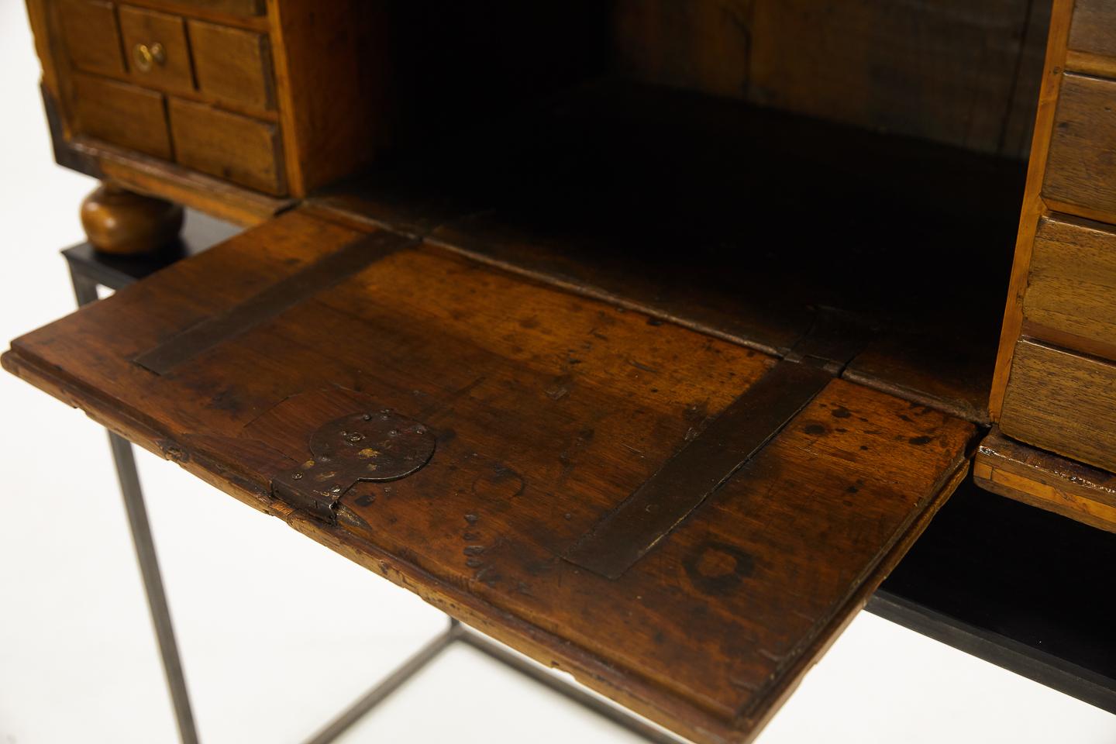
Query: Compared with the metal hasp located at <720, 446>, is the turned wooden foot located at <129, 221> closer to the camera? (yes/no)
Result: no
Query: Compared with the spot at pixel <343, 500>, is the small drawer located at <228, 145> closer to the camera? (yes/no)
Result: no
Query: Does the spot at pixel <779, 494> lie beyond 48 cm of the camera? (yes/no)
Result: yes
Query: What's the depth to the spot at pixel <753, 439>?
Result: 92.3 cm
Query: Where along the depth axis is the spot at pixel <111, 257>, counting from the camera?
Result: 129.1 cm
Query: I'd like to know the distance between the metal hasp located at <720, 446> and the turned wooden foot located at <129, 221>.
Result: 53.3 cm
